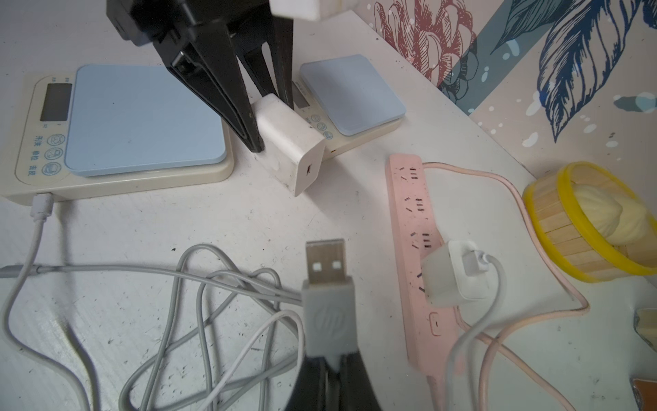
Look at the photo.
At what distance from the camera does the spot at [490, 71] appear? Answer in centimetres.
About 44 centimeters
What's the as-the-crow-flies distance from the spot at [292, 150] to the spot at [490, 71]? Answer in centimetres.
About 47 centimeters
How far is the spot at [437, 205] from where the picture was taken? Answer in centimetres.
About 33 centimeters
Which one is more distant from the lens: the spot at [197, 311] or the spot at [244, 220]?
The spot at [244, 220]
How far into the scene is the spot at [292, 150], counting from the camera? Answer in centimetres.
About 16 centimeters
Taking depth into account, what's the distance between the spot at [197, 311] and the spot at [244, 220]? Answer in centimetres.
About 9 centimeters
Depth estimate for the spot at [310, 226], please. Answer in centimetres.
About 26 centimeters
